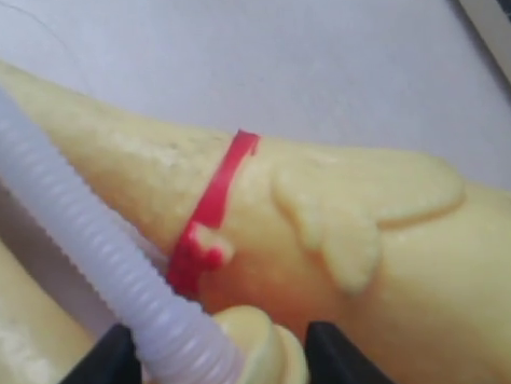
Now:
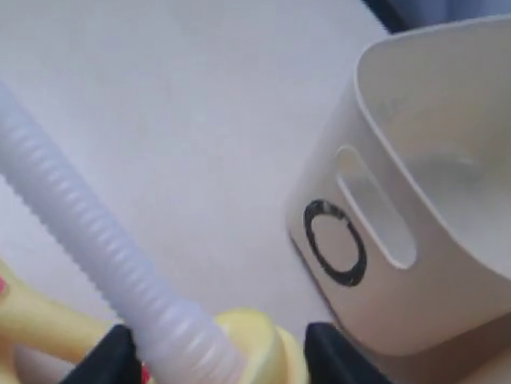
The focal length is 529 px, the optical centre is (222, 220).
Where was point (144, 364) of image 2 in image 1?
moved
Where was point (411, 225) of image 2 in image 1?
out of view
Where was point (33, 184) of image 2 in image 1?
moved
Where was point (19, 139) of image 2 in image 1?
moved
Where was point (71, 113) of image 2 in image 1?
out of view
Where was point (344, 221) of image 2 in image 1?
out of view
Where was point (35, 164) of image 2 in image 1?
moved
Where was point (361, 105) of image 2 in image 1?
out of view
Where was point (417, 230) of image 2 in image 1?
out of view
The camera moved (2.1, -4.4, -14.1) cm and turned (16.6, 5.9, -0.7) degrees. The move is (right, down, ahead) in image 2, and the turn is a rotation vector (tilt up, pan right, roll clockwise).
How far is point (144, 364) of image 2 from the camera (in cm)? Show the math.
In image 1: it moved, so can't triangulate
Depth by eye ≈ 9.9 cm
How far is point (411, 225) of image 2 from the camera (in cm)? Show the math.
In image 1: out of view, so can't triangulate
Depth by eye ≈ 28.8 cm
